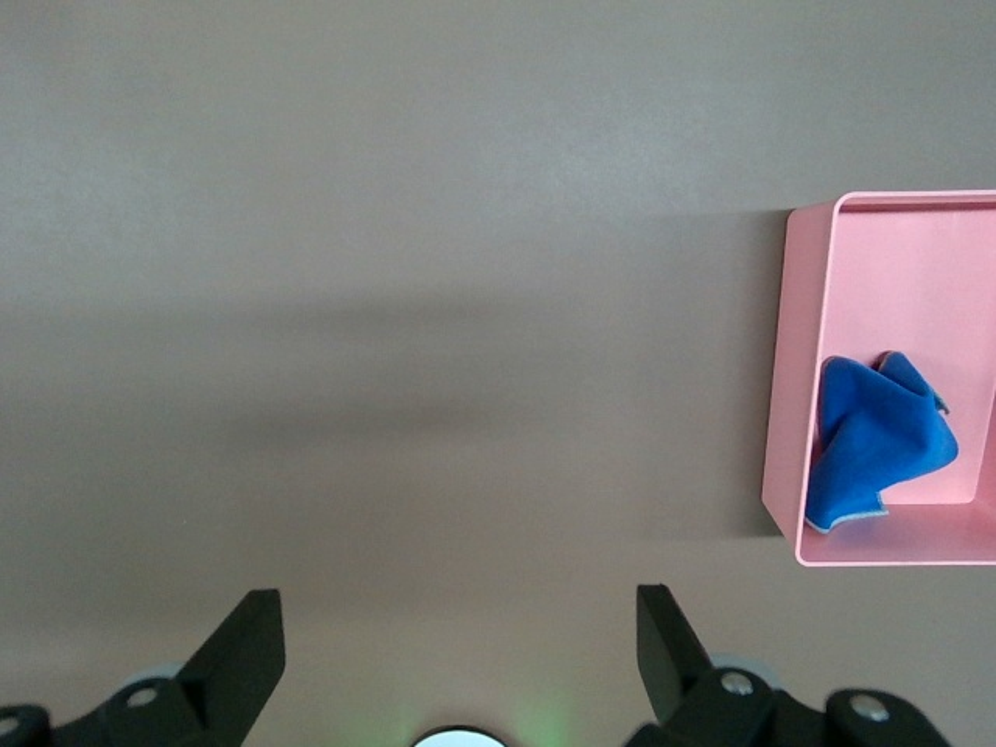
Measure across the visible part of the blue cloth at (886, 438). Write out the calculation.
Actual size: about 16.5 cm
Edges: (877, 514), (897, 354)
Size in the image = sqrt((897 - 877)^2 + (514 - 354)^2) = 161 px
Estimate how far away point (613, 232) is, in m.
0.565
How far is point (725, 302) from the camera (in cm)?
58.0
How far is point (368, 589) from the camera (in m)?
0.664
